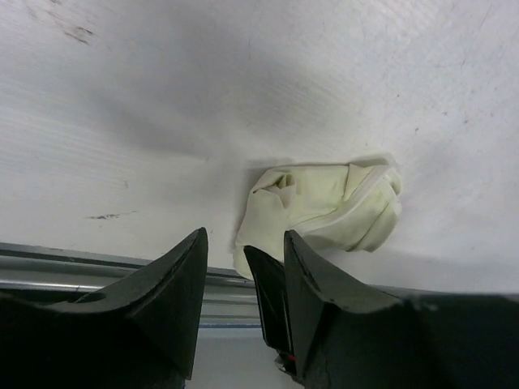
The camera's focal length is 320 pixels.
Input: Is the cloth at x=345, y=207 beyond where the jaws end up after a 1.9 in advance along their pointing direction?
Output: Yep.
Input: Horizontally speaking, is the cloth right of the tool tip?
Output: Yep.
